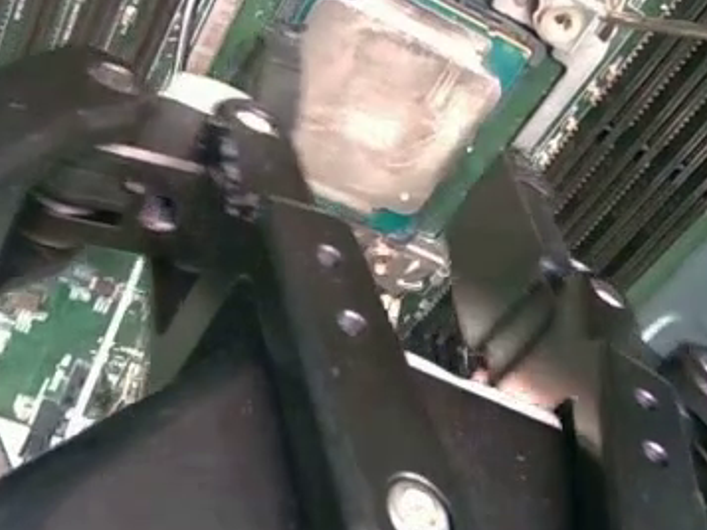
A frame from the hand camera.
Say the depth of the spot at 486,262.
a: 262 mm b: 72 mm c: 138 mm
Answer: c: 138 mm
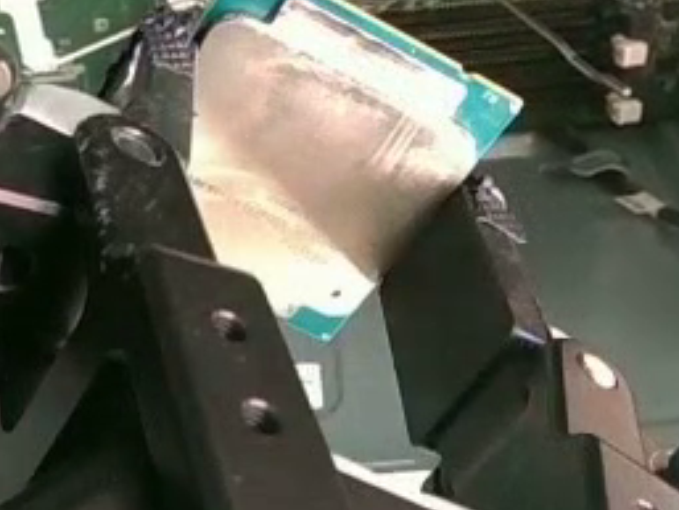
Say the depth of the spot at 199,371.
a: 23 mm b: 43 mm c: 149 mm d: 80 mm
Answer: d: 80 mm
